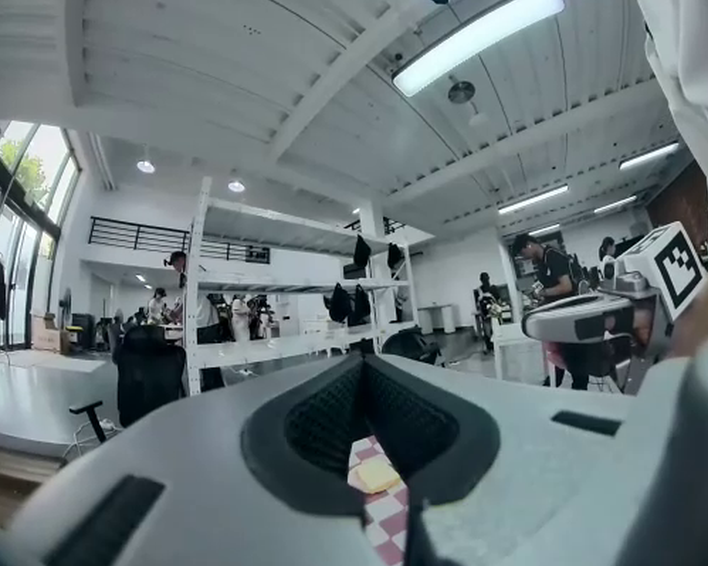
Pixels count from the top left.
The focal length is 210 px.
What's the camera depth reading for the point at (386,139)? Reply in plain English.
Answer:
The point at (386,139) sits 6.1 feet from the camera.
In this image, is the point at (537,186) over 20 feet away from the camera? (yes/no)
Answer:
No.
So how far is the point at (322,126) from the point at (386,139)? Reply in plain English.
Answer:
The actual distance between the point at (322,126) and the point at (386,139) is close to 2.2 feet.
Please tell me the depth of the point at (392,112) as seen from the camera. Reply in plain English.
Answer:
The point at (392,112) is at a depth of 4.9 feet.
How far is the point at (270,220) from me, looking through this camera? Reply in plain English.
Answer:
From where the picture was taken, the point at (270,220) is about 4.2 feet away.
